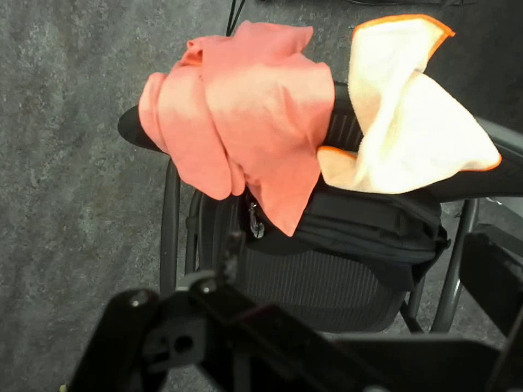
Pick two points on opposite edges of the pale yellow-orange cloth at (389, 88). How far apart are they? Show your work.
Actual span ≈ 17.0 cm
Endpoints: (371, 21), (417, 188)
Span in the image = √((417 − 371)² + (188 − 21)²) = 173 px
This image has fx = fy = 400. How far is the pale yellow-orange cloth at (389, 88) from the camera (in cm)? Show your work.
Distance from the camera = focal length × actual span ÷ span in the image = 400 × 17.0 ÷ 173 = 39.3 cm
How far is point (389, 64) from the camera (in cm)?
35.9
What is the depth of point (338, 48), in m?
1.276
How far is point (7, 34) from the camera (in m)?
1.398
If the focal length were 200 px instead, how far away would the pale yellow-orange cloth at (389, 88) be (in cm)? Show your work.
Distance from the camera = focal length × actual span ÷ span in the image = 200 × 17.0 ÷ 173 = 19.7 cm
